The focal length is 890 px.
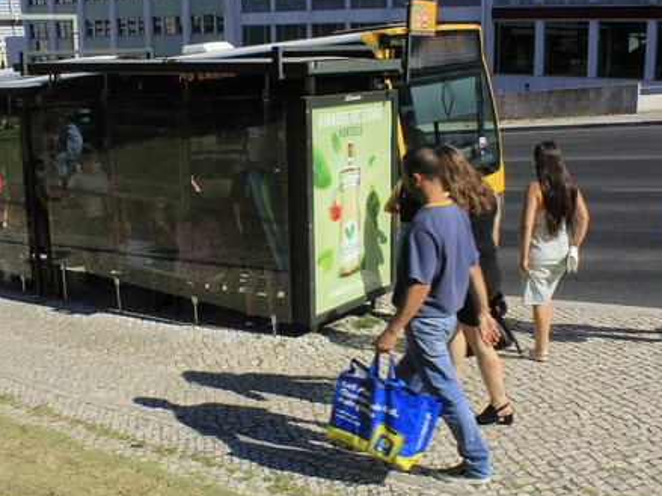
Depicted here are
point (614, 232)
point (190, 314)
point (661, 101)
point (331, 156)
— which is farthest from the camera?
point (661, 101)

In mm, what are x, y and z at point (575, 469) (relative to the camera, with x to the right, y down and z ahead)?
(1426, 1293, 5235)

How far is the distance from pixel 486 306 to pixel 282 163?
2.60 metres

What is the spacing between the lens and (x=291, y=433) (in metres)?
5.96

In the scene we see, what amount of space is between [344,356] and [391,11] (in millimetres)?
49616

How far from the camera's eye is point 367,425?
5085 millimetres

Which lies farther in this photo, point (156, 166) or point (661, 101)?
point (661, 101)

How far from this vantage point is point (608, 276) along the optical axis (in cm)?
1037

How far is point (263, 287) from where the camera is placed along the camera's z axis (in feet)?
26.0

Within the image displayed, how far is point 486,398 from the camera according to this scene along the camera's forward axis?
635cm

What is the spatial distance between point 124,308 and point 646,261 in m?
6.28

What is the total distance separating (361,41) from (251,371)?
4.41 m

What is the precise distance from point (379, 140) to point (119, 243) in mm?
2940

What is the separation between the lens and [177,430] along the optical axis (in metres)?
6.08

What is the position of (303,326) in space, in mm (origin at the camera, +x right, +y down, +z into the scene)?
(-255, 736, 8391)

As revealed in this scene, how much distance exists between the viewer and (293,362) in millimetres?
7373

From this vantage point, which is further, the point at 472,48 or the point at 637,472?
the point at 472,48

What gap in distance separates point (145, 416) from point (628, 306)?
4.97m

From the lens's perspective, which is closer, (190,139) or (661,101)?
(190,139)

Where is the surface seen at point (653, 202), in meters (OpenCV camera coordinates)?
(5.37, -0.75, 14.82)

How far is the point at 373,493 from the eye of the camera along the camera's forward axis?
5096 millimetres

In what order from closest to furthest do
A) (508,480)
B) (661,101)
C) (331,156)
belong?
(508,480)
(331,156)
(661,101)

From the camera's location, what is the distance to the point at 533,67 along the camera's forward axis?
4891cm
